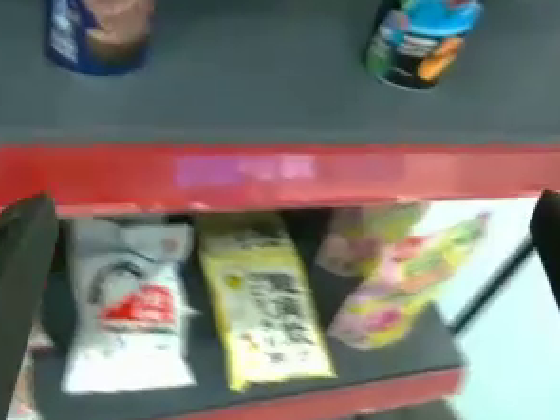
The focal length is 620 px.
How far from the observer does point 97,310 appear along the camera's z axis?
0.721m

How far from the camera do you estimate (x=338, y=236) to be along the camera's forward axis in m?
0.896

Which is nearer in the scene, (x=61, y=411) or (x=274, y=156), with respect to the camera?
(x=274, y=156)

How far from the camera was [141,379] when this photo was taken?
2.348 ft

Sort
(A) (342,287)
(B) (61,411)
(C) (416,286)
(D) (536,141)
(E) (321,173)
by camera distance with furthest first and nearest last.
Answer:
(A) (342,287), (C) (416,286), (B) (61,411), (D) (536,141), (E) (321,173)

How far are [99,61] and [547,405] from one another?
66.18 inches

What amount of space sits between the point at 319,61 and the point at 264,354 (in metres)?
0.435

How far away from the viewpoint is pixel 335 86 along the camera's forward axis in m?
0.456

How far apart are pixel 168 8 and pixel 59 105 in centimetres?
15.0

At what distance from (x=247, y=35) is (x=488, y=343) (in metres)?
1.514

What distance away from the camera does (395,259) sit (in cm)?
72.9

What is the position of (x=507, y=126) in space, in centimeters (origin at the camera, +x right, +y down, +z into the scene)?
(16.9, -6.1, 47.8)

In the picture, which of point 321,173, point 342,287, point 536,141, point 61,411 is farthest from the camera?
point 342,287

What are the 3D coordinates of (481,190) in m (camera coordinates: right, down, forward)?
(0.152, -0.013, 0.483)

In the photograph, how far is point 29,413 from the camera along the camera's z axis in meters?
0.656

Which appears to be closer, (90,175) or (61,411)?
(90,175)

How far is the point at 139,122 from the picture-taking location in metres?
0.369

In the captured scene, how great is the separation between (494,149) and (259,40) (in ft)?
0.620

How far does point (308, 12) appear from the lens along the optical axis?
0.528 m

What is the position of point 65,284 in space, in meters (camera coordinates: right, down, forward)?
(-0.261, 0.092, 0.753)

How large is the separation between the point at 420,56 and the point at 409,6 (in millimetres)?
37

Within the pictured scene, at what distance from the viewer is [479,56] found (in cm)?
55.2

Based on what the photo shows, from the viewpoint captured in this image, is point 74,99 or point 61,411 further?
point 61,411
